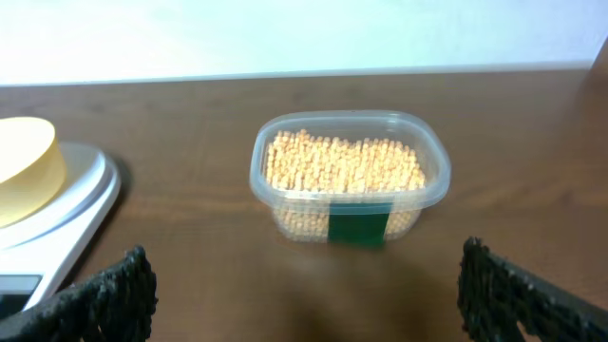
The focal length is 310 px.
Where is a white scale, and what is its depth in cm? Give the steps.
Position in the image: (45, 240)
Opposite edges: (26, 218), (80, 254)
Size in pixels = √((80 − 26)² + (254 − 218)²) = 65 px
Physical size ≈ 5.4 cm
Distance = focal length × physical size ÷ size in pixels = 310 × 5.4 ÷ 65 = 25.8 cm
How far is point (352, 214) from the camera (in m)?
0.236
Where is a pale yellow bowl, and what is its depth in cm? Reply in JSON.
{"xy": [32, 164], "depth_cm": 24.4}
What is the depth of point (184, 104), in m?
0.497
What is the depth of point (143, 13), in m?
0.502
